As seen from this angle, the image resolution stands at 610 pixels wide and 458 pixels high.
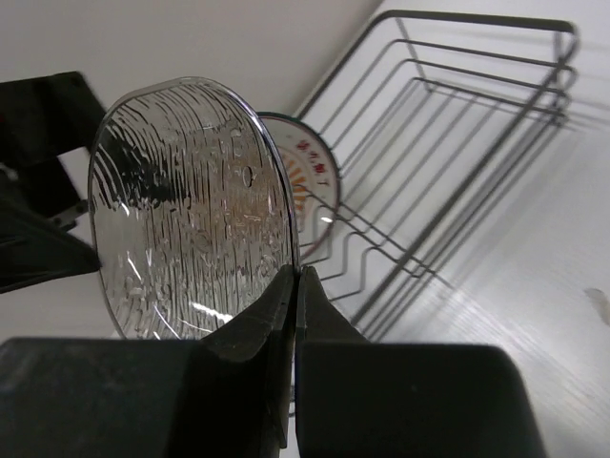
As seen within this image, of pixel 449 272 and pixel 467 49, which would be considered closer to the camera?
pixel 449 272

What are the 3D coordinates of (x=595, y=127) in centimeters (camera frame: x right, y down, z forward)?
(26.4, -9.2, 34.6)

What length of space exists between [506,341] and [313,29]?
0.577 metres

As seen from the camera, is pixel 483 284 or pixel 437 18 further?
pixel 437 18

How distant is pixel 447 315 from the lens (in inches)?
14.05

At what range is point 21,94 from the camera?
0.240 m

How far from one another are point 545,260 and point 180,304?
0.991 ft

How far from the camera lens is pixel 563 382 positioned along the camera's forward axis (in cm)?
28.0

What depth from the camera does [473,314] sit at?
34.2 cm

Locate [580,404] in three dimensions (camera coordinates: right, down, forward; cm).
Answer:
(19.4, 12.9, 26.9)

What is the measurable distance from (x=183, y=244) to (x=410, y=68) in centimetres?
47.4

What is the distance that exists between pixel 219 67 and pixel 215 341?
613 millimetres

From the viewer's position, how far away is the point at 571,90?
1.235ft

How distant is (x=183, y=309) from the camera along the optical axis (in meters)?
0.190

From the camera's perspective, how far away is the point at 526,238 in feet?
1.123

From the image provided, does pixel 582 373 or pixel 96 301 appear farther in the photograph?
pixel 96 301

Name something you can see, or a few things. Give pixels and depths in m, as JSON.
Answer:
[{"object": "orange sunburst plate", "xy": [307, 181], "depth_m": 0.467}, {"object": "dish rack", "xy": [457, 143], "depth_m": 0.434}, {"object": "translucent grey plate", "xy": [191, 219], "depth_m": 0.183}]

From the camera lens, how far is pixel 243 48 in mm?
607
